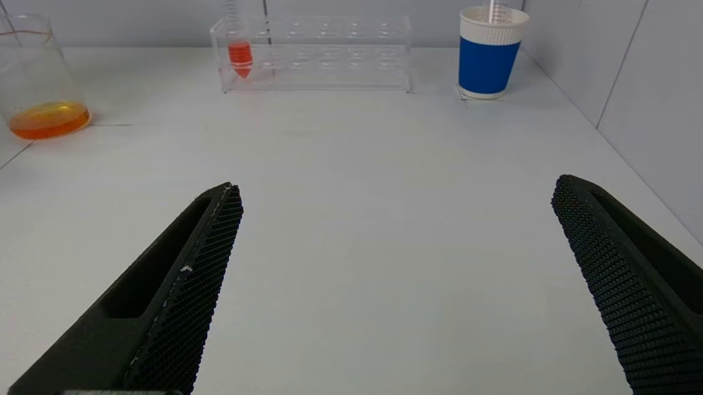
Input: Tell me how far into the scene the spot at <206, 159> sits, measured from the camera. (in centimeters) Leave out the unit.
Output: 40.2
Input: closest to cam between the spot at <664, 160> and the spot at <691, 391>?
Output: spot at <691, 391>
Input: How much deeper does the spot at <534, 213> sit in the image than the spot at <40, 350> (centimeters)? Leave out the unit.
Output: 9.1
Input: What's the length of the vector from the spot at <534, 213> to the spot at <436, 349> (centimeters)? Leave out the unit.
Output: 15.6
